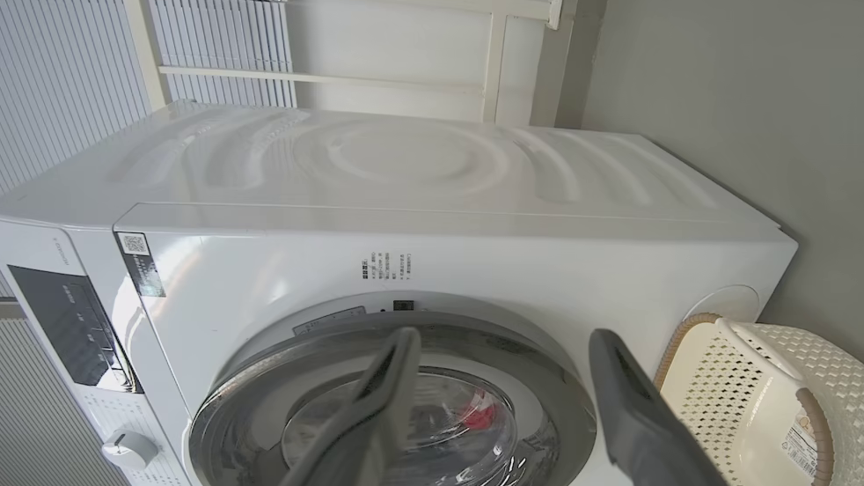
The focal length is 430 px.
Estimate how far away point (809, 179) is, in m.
0.489
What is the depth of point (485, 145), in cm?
64.9
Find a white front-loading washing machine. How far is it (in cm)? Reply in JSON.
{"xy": [228, 248], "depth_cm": 38.4}
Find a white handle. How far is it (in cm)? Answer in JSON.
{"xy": [771, 365], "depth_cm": 37.0}
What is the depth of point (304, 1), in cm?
99.8
